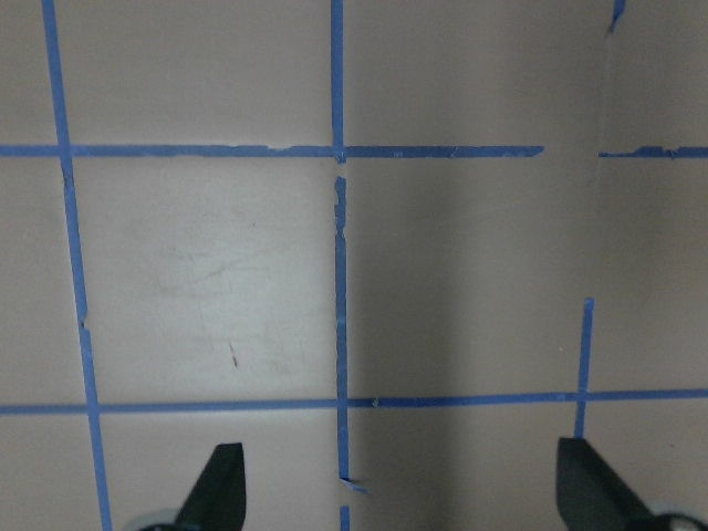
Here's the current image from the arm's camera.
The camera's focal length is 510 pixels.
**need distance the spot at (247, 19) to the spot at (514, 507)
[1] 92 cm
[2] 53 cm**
2

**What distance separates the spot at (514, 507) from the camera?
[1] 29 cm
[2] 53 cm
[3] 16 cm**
2

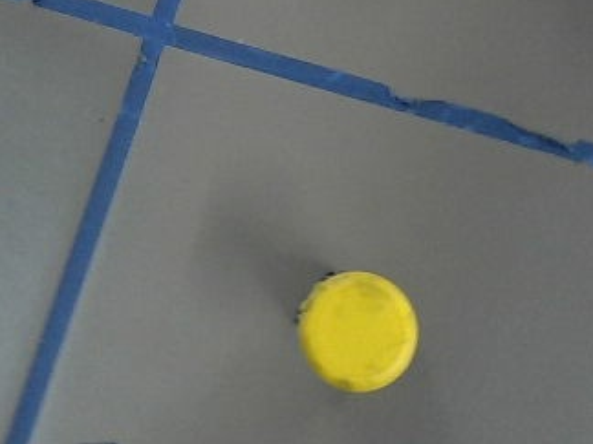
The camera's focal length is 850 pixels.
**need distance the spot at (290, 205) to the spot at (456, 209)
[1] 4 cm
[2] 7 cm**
2

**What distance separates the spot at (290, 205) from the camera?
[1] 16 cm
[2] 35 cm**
2

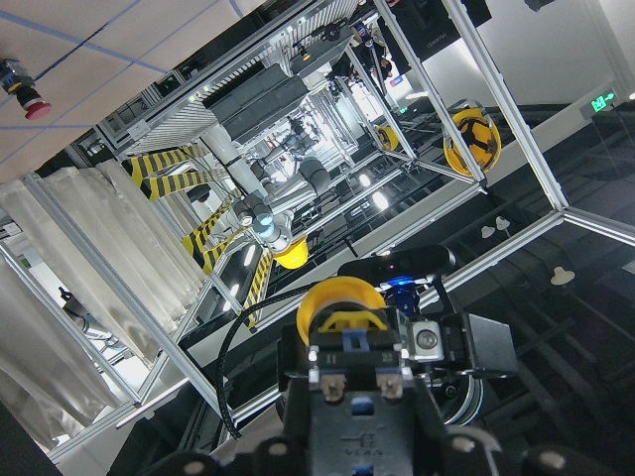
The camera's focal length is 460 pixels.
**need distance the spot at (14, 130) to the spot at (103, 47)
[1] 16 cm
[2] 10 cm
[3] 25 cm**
3

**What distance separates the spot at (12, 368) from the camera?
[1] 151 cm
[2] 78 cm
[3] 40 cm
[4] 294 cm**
1

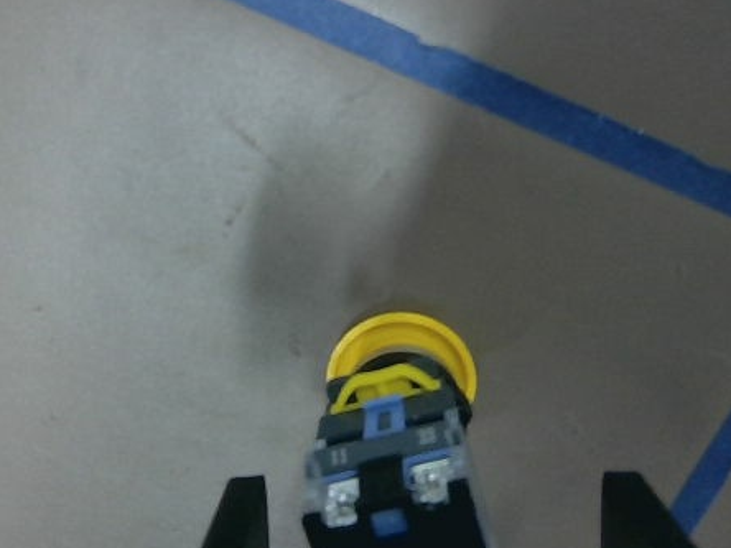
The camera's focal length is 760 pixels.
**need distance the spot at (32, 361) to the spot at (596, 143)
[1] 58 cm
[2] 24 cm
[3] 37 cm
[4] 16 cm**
4

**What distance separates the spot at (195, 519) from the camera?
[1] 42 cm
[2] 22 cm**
2

